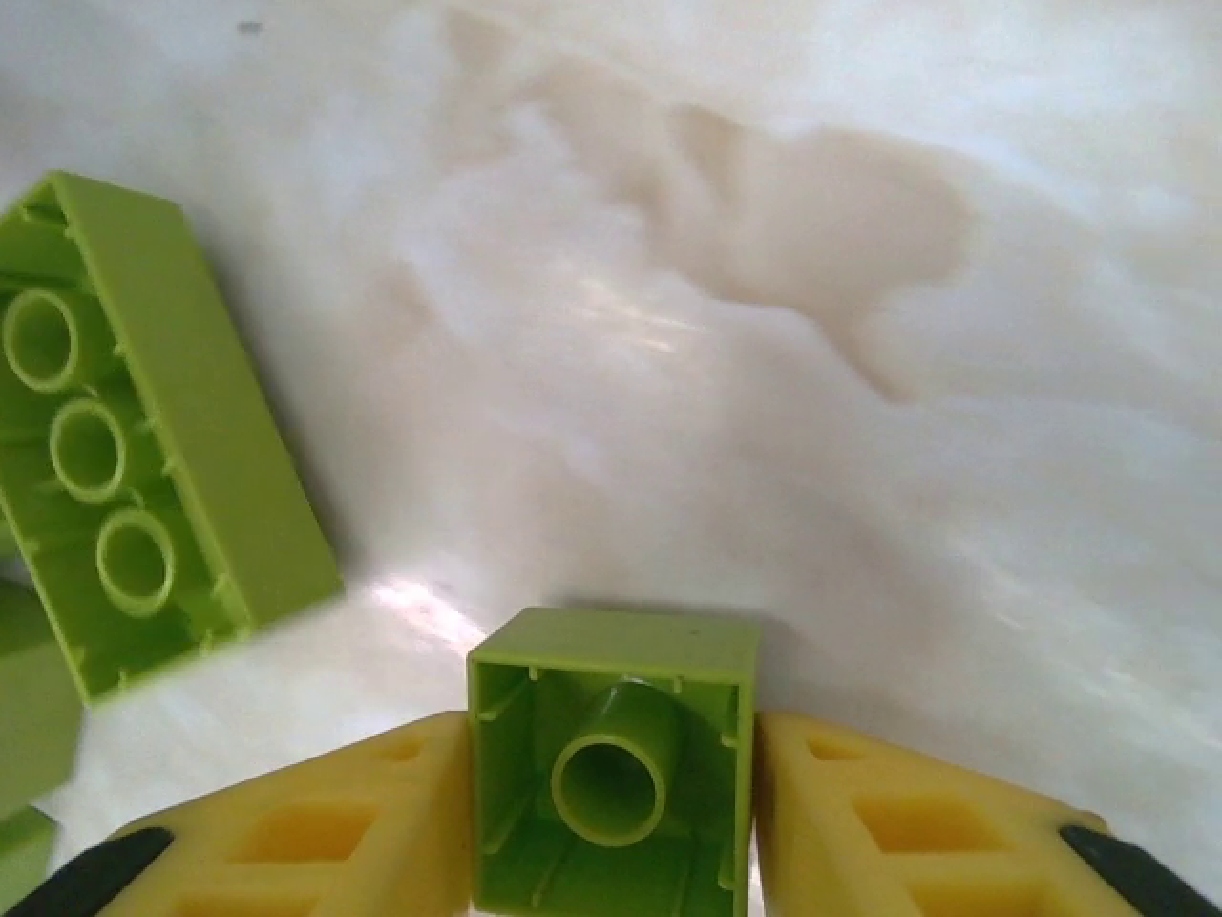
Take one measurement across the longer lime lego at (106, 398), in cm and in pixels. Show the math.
Physical size ≈ 6.2 cm
Edge pixels: (19, 202), (215, 644)
Size in pixels = √((215 - 19)² + (644 - 202)²) = 484 px
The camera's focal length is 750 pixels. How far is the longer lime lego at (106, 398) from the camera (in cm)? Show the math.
Depth = focal length × physical size / size in pixels = 750 × 6.2 / 484 = 9.6 cm
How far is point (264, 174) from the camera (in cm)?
11.3
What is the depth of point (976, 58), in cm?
8.8
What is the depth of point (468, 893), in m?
0.085
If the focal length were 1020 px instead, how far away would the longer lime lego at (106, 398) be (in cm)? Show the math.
Depth = focal length × physical size / size in pixels = 1020 × 6.2 / 484 = 13.1 cm
